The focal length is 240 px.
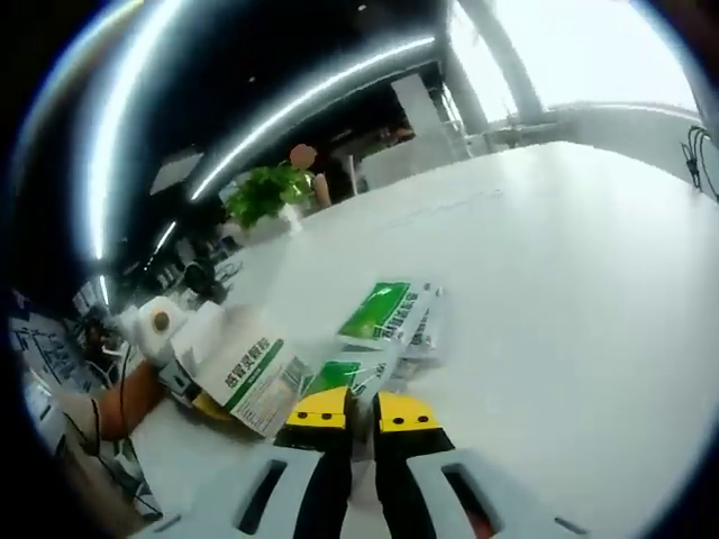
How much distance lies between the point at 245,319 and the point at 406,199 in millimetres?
548

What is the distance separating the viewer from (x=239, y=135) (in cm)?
294.5

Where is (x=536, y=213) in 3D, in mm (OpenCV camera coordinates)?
(222, -84, 256)

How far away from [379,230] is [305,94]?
12.401 feet

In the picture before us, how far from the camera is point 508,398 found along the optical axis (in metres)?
0.10

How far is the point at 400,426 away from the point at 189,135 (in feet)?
12.68

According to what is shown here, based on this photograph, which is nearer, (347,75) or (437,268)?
(437,268)

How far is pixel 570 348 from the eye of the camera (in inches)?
4.09

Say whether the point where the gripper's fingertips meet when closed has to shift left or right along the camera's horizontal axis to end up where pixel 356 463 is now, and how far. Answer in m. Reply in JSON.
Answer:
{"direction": "left", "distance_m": 0.019}

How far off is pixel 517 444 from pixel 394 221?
44.0 centimetres

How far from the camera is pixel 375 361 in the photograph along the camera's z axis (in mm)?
149

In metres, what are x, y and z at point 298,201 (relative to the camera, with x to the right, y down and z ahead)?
(-0.279, -0.287, 0.850)

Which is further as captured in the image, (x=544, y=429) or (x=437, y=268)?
(x=437, y=268)

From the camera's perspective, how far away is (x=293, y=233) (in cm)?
92.3

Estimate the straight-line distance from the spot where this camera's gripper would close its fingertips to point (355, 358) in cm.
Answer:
3.9

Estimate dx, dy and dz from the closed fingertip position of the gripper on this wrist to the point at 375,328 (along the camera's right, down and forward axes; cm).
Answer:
(-0.8, -1.7, 4.6)

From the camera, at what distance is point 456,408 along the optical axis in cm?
11.5

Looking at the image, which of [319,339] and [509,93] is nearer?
[319,339]

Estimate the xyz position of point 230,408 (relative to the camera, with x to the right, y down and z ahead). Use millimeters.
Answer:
(-96, 90, 124)

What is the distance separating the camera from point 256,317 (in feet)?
0.51

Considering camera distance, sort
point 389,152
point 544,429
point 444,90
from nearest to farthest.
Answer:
point 544,429
point 389,152
point 444,90

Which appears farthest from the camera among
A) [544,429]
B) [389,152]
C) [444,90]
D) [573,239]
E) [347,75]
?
[444,90]

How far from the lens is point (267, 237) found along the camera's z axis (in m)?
0.21

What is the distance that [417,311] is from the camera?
175 millimetres

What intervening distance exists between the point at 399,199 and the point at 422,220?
0.27 meters

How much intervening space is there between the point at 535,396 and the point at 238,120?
4066 mm

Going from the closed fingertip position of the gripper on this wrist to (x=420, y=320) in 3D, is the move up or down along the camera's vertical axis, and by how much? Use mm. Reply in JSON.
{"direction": "up", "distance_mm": 24}
